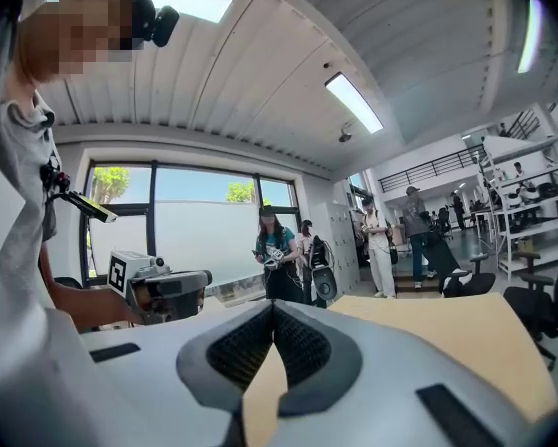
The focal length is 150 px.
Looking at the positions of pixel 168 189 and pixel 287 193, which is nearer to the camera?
pixel 168 189

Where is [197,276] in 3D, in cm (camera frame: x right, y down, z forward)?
(-12.8, 8.3, 21.4)

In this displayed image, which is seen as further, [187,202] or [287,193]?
[287,193]

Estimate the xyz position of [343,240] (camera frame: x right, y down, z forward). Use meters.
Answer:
(1.245, 0.325, 2.795)

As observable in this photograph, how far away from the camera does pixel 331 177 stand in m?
3.771

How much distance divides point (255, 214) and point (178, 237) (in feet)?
4.296

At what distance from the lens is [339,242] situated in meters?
2.697

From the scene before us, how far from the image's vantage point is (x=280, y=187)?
3.216 meters

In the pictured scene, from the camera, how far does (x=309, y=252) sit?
2081 millimetres

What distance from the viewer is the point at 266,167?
2554 millimetres

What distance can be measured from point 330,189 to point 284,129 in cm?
209.2

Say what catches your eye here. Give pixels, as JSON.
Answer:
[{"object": "tabletop", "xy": [436, 338]}]

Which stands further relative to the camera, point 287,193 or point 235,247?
point 287,193

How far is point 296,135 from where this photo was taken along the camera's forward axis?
2.310m

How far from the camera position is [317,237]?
6.677ft

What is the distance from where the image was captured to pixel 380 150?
273.9 cm

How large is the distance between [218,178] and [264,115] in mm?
1198

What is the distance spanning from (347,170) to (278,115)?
233.0 cm
